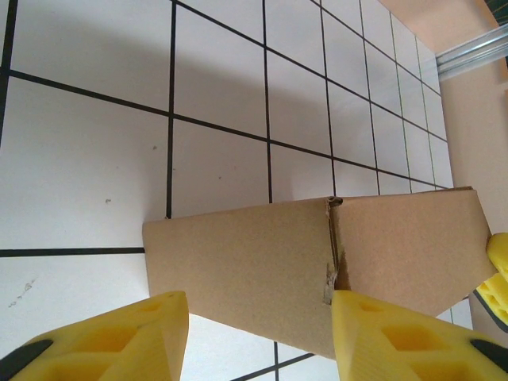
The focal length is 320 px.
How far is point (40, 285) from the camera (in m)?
0.17
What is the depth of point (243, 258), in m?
0.13
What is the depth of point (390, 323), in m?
0.07
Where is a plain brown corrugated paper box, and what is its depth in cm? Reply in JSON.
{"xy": [249, 266], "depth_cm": 12.9}
